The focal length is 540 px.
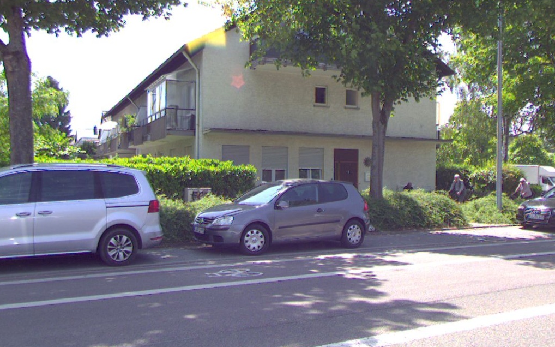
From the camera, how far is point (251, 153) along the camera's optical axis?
75.6 feet

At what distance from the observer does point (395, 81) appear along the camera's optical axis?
15360mm

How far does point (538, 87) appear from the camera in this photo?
2150cm

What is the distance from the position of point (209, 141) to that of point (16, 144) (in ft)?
37.4

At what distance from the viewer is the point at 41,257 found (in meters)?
9.27

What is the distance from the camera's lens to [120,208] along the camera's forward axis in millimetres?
9207

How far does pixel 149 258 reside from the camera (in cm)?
948

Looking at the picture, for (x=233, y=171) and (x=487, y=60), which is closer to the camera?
(x=233, y=171)

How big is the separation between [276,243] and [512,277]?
17.5 feet

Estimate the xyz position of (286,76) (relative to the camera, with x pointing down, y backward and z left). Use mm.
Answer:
(-4120, -23742, -373)

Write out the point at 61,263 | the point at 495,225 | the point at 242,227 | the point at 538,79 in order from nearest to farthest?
the point at 61,263, the point at 242,227, the point at 495,225, the point at 538,79

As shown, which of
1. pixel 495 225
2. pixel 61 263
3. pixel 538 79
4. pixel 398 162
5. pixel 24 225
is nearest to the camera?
pixel 24 225

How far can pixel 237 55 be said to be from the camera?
22721 millimetres

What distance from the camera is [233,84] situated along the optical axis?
74.4ft

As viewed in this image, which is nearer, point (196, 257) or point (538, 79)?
point (196, 257)

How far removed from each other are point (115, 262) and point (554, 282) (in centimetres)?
674

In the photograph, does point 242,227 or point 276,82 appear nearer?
point 242,227

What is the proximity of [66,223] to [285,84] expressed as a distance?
16128mm

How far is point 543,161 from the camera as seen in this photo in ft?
181

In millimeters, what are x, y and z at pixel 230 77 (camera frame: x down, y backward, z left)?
(-3906, -22571, 2010)

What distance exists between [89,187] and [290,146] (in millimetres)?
15408

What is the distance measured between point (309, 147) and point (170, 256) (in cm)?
1514

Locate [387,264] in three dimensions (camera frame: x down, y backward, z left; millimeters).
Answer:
(1484, -9221, -1860)
